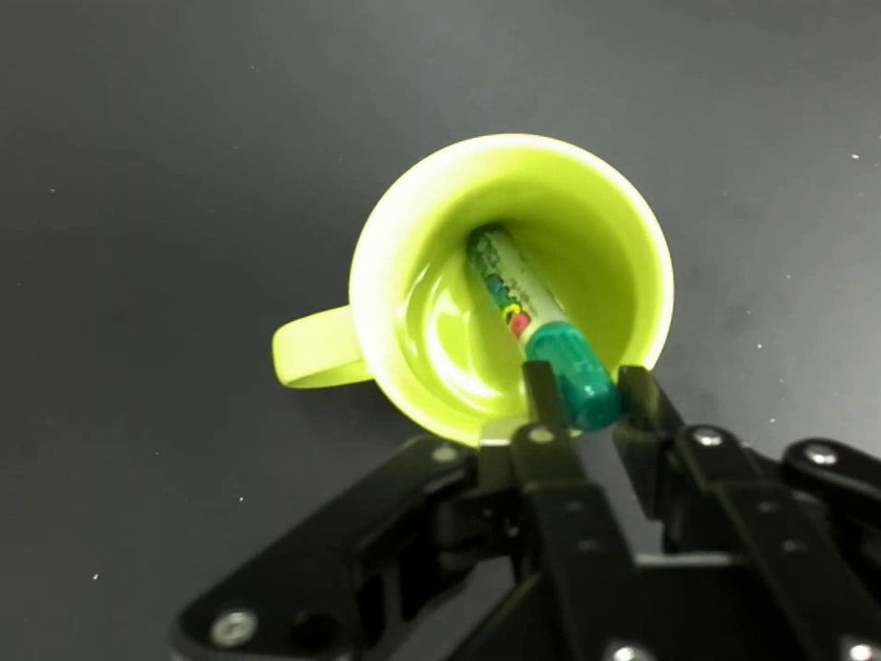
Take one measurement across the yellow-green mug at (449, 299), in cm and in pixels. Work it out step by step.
Real span ≈ 12.1 cm
Edge pixels: (277, 375), (651, 212)
Apparent span = √((651 − 277)² + (375 − 212)²) = 408 px
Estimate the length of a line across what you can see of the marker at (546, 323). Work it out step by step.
Real span ≈ 1.6 cm
Edge pixels: (519, 343), (564, 312)
Apparent span = √((564 − 519)² + (343 − 312)²) = 55 px
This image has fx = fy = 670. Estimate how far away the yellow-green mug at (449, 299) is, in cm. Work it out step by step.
Distance = focal length × real span ÷ apparent span = 670 × 12.1 ÷ 408 = 19.9 cm
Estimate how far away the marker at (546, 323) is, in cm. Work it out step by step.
Distance = focal length × real span ÷ apparent span = 670 × 1.6 ÷ 55 = 19.5 cm
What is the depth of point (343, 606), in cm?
8.7
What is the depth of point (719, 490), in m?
0.10
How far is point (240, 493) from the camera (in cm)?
27.9
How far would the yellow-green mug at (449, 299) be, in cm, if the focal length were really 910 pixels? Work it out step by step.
Distance = focal length × real span ÷ apparent span = 910 × 12.1 ÷ 408 = 27.0 cm
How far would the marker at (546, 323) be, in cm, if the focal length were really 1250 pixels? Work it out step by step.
Distance = focal length × real span ÷ apparent span = 1250 × 1.6 ÷ 55 = 36.4 cm
